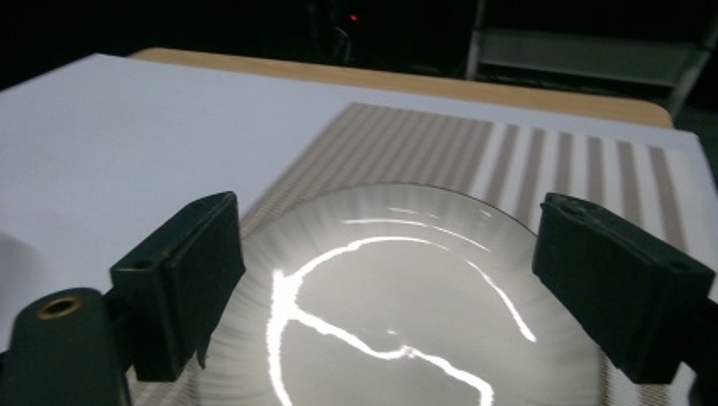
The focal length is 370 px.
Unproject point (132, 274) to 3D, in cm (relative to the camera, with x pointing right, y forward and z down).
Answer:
(-3.7, 6.0, 1.2)

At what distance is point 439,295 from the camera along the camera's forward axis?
0.207 metres

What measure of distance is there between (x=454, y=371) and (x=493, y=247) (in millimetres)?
80

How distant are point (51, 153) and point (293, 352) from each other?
350 mm

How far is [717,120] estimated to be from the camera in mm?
1431

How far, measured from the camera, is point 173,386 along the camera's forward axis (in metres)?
0.180

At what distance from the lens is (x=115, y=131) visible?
15.49 inches

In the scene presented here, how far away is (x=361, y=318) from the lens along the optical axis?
0.200m

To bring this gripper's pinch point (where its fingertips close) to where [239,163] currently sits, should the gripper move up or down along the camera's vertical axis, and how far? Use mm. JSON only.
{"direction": "up", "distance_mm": 42}

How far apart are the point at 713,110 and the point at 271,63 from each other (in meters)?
1.649

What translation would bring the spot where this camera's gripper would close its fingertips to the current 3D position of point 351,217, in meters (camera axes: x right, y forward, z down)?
(-0.013, 0.126, 0.003)

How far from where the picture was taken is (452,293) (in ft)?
0.680

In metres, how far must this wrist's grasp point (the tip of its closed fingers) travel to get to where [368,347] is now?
0.101

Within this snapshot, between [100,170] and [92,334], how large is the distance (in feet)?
1.152

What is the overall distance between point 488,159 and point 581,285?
23.0 centimetres

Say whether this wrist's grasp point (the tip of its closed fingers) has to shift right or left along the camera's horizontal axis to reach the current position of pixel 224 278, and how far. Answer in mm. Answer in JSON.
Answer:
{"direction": "left", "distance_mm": 40}

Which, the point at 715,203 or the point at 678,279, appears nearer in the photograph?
the point at 678,279

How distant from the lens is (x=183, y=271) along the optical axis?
0.068 m

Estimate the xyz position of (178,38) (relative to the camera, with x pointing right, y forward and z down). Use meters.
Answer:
(-0.570, 1.159, -0.523)

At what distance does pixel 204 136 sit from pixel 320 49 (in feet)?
4.972

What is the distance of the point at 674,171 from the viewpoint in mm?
272

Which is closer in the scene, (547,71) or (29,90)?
(29,90)

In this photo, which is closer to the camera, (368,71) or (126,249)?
(126,249)

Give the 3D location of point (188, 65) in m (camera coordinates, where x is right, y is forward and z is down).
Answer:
(-0.265, 0.572, -0.215)

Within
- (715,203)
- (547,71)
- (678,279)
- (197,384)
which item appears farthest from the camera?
(547,71)

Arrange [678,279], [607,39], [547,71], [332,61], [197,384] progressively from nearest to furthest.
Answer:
[678,279] → [197,384] → [607,39] → [547,71] → [332,61]

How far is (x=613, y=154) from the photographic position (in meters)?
0.292
